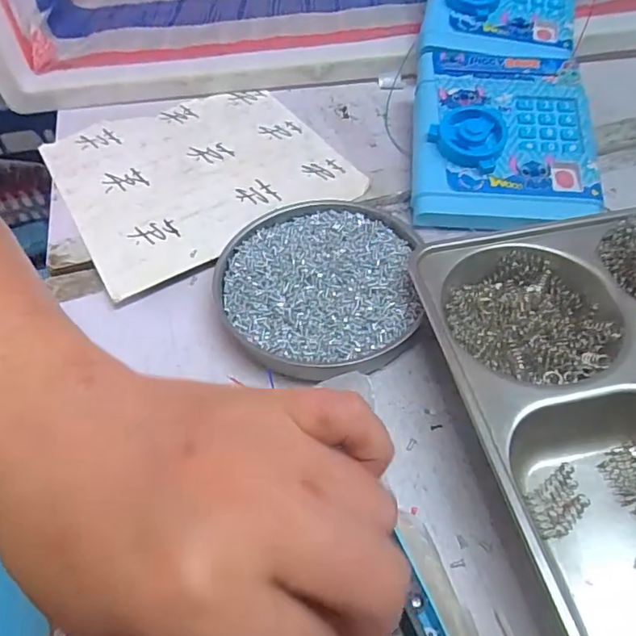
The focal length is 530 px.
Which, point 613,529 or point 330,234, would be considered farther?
point 330,234

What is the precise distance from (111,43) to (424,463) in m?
0.532

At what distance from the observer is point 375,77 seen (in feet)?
1.676

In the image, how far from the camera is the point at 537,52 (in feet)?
1.476

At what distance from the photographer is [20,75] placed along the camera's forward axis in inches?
19.63

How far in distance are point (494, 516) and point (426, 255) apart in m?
0.150

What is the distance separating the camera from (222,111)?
50.6 cm

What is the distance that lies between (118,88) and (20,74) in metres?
0.088

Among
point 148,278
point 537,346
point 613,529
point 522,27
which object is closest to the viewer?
point 613,529

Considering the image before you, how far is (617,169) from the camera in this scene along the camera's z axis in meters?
0.427

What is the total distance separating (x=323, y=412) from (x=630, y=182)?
375 millimetres

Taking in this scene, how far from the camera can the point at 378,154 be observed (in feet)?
1.464

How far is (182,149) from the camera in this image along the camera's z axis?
462 mm

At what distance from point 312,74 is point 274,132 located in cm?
8.3

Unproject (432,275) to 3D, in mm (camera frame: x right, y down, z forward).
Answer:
(68, -25, 321)

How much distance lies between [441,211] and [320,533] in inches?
11.10

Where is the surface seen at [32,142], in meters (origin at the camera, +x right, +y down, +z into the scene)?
(-0.586, -0.361, 1.099)

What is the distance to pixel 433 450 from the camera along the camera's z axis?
0.288 m

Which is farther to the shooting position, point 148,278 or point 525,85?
point 525,85

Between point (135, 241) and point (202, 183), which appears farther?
point (202, 183)

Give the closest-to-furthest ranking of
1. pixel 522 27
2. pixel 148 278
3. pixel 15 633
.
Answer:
1. pixel 15 633
2. pixel 148 278
3. pixel 522 27

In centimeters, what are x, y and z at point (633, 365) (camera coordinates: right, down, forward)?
(16.0, 2.4, 27.2)

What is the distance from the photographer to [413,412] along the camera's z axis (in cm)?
30.2
